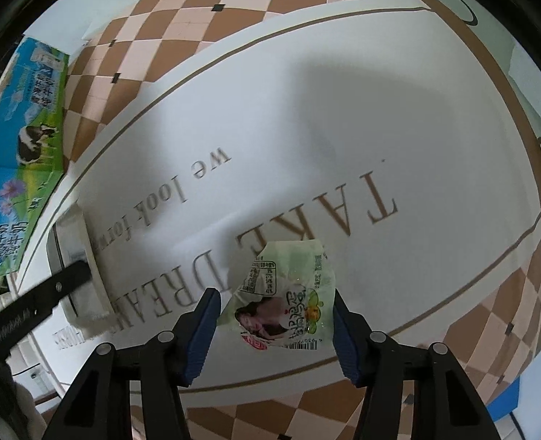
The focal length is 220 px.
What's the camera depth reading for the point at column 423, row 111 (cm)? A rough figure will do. Roughly 10 centimeters
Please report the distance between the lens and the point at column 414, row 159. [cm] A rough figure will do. Roughly 10 centimeters
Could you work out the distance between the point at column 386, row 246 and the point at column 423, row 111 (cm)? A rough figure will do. Roughly 8 centimeters
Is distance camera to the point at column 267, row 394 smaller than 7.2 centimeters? No
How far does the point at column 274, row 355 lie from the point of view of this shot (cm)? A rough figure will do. Roughly 12 centimeters
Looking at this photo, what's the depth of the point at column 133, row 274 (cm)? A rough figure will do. Roughly 13 centimeters
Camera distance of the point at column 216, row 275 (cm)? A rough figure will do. Roughly 12 centimeters
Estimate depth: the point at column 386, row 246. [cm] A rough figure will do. Roughly 10 centimeters
